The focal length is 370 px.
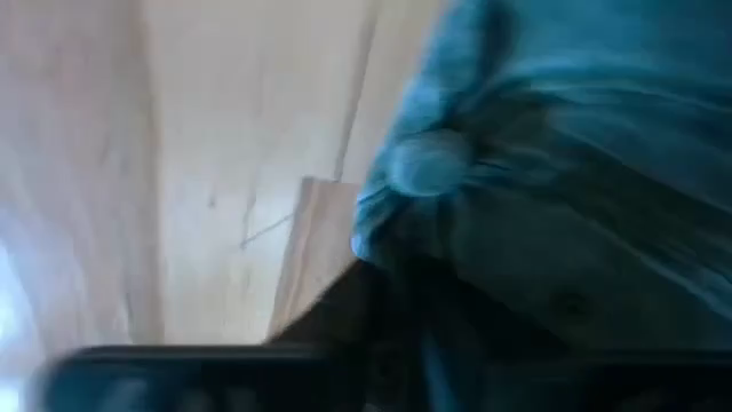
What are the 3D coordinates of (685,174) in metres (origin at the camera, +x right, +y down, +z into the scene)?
(0.065, -0.007, 0.075)

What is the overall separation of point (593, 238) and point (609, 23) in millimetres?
46

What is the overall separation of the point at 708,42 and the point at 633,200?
0.104 ft

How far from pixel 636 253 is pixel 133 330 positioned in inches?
5.37

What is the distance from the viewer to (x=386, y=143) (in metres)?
0.078

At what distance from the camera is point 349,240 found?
0.308ft

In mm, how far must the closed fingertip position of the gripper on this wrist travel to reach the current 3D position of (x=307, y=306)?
30

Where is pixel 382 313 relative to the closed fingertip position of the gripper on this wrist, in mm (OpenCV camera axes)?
(-7, 6, -21)

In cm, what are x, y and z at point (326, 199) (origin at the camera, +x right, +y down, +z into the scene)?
(-1.0, -0.2, 8.5)

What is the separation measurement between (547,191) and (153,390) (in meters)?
0.080

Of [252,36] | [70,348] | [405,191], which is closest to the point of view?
[252,36]

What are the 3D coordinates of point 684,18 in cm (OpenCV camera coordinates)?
(5.4, -3.3, 6.3)

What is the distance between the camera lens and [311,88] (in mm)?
70

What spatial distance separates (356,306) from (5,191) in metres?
0.075

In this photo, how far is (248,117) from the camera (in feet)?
0.234

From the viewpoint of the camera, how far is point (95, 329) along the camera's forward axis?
0.107 m

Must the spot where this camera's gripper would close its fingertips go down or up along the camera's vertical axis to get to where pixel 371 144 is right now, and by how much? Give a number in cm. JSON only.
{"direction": "up", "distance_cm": 3.3}

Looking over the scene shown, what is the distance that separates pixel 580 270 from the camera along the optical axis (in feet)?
0.290

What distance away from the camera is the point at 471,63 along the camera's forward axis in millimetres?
70

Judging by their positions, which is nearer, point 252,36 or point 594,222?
point 252,36

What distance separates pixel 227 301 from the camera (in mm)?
105

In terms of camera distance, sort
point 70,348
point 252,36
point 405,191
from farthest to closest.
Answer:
point 70,348 → point 405,191 → point 252,36

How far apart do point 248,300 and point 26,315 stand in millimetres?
59

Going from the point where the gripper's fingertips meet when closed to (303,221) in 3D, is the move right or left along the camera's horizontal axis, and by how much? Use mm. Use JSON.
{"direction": "left", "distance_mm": 26}

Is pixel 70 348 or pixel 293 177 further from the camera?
pixel 70 348

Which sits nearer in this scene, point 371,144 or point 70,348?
point 371,144

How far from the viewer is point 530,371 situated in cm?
4.7
